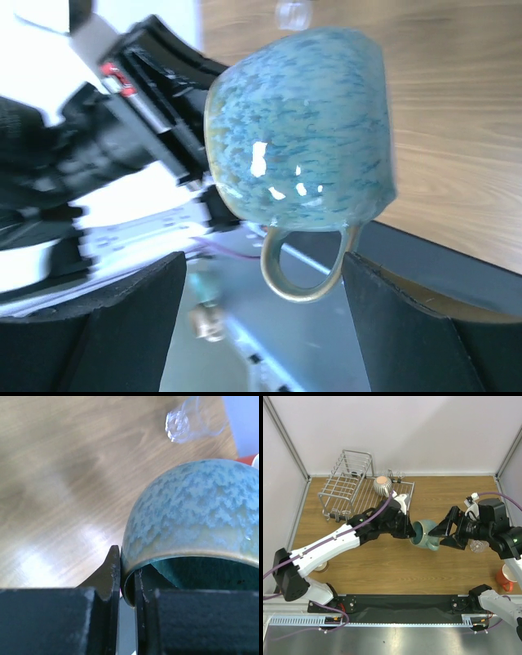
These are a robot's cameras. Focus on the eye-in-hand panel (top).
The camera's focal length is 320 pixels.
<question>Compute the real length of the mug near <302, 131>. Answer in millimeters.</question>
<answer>~117 mm</answer>
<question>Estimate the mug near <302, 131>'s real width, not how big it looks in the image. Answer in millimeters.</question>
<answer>~78 mm</answer>
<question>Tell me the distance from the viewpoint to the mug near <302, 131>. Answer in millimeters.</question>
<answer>~122 mm</answer>
